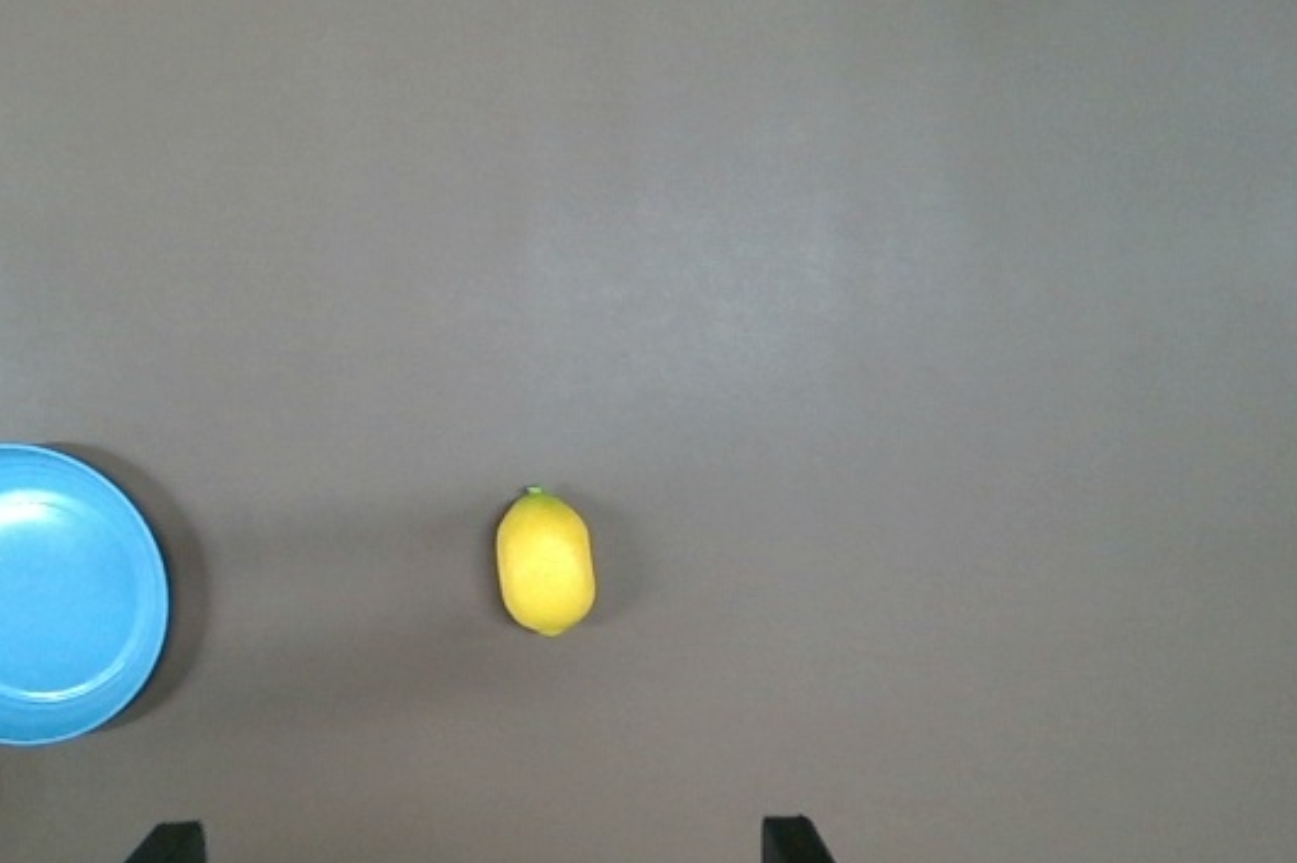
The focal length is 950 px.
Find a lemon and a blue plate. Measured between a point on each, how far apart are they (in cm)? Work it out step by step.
Lemon: at (540, 539), depth: about 56.7 cm
Blue plate: at (15, 588), depth: about 62.5 cm
Difference in the image plane: about 35.2 cm
Depth difference = 62.5 - 56.7 = 5.8 cm
Total distance = sqrt(difference in the image plane^2 + depth difference^2) = sqrt(35.2^2 + 5.8^2) = 35.7 cm
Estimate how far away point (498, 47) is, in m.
0.594
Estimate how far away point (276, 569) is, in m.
0.631
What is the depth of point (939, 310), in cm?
60.3
